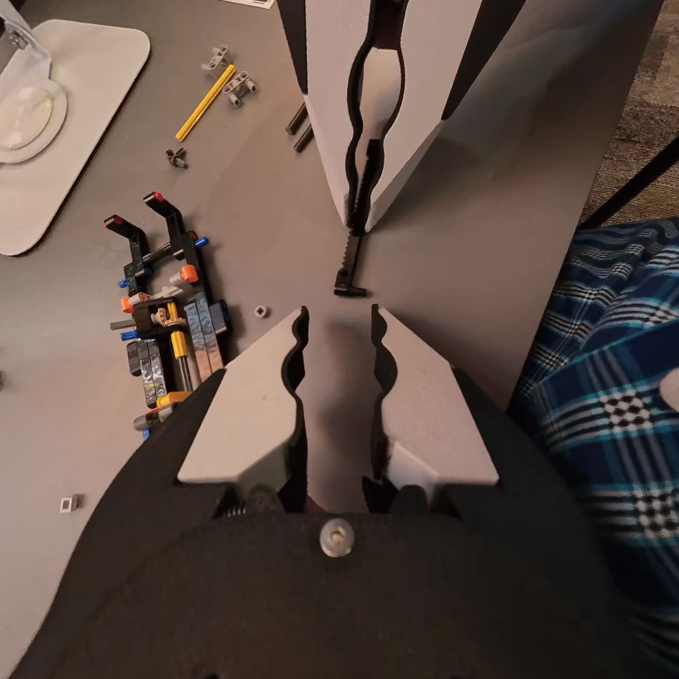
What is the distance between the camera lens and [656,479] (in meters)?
0.066

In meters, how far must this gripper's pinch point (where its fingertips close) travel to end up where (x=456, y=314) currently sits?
0.063

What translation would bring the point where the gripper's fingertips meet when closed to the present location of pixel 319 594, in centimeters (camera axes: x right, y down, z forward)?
(-0.3, 5.4, -10.9)

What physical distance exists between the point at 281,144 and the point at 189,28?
0.163 m

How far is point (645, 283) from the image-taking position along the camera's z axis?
0.316ft

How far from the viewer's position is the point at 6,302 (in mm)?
223

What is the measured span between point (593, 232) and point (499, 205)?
0.066m

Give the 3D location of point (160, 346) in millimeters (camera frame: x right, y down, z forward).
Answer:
(-112, 5, 178)

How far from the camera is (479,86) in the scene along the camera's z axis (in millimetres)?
178

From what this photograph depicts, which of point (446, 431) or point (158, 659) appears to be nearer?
point (158, 659)

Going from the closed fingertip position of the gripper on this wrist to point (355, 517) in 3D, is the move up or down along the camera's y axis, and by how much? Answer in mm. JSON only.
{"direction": "down", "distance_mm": 48}

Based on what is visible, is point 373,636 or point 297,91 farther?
point 297,91

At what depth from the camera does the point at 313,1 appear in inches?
4.14

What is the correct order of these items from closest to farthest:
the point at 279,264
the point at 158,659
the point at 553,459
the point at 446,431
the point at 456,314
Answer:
the point at 158,659
the point at 446,431
the point at 553,459
the point at 456,314
the point at 279,264

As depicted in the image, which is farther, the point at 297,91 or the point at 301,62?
the point at 297,91

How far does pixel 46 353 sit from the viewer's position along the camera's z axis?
205mm

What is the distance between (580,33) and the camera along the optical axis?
17.1cm

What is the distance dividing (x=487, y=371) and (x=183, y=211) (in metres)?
0.226

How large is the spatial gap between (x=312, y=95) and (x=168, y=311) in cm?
14.5

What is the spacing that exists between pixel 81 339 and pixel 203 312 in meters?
0.105

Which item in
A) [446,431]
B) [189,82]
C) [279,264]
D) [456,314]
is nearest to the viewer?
[446,431]

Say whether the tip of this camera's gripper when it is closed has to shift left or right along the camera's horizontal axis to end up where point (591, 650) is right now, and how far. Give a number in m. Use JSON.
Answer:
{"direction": "right", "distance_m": 0.034}

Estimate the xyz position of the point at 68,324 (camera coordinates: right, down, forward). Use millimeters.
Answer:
(-197, -11, 207)

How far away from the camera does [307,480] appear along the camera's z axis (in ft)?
0.500

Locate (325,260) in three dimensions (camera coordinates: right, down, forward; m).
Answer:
(-0.009, -0.049, 0.176)

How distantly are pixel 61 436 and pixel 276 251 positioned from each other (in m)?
0.188

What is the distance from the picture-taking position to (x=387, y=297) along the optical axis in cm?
16.4
